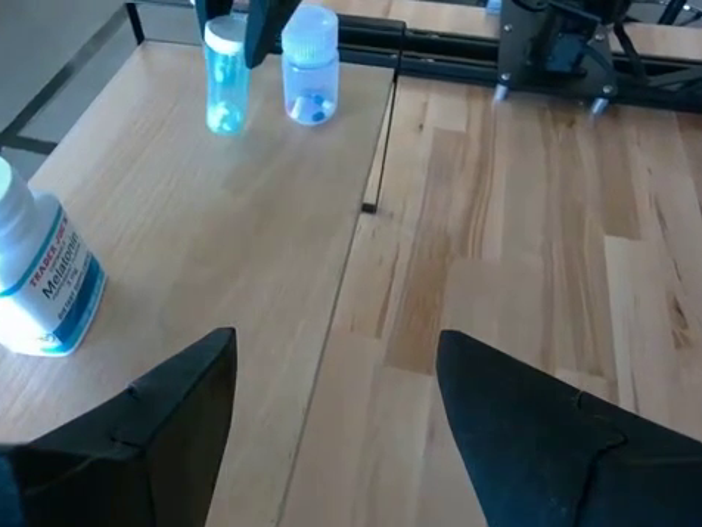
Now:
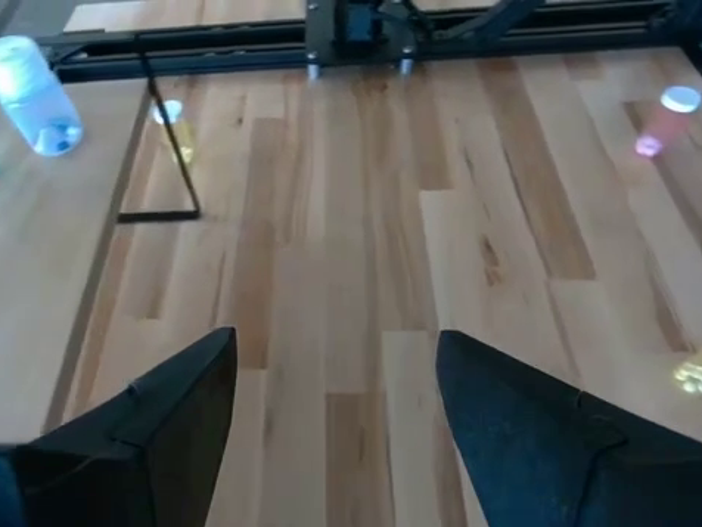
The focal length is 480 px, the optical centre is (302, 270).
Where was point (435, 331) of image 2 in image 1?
[612, 380]
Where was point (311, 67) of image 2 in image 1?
[500, 87]
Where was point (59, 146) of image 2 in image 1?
[314, 117]
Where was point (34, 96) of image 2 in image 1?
[316, 65]
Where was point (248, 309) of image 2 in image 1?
[419, 312]
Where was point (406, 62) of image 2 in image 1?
[600, 101]
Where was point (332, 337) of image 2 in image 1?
hidden
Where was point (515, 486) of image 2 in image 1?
on the gripper
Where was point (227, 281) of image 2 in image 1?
[399, 279]
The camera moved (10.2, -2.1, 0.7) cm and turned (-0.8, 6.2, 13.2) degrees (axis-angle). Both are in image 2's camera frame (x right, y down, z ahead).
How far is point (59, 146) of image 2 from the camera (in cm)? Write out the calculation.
In image 1: (314, 117)
Lens distortion: small
With the camera's turn undone = (314, 117) rotated by (0.8, -6.2, -13.2) degrees = (226, 116)
Disparity in x = 226 - 59 = 167 px
Pixels from centre = 226 - 302 = -76 px
Depth = (focal length * move right - pixels from centre * move ahead) / disparity = (480 * 10.2 - (-76) * 0.7) / 167 = (4896 - (-53.2)) / 167 = 4949.2 / 167 = 29.6 cm
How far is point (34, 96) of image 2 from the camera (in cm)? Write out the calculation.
In image 1: (316, 65)
Lens distortion: small
With the camera's turn undone = (316, 65) rotated by (0.8, -6.2, -13.2) degrees = (216, 64)
Disparity in x = 216 - 34 = 182 px
Pixels from centre = 216 - 302 = -86 px
Depth = (focal length * move right - pixels from centre * move ahead) / disparity = (480 * 10.2 - (-86) * 0.7) / 182 = (4896 - (-60.2)) / 182 = 4956.2 / 182 = 27.2 cm
